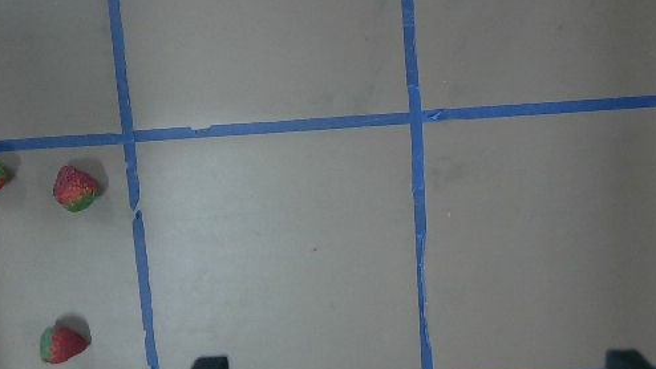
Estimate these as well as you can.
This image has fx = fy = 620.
Judging by the image, how wide do you think the strawberry @ x=75, y=190 is in cm?
Answer:
3.2
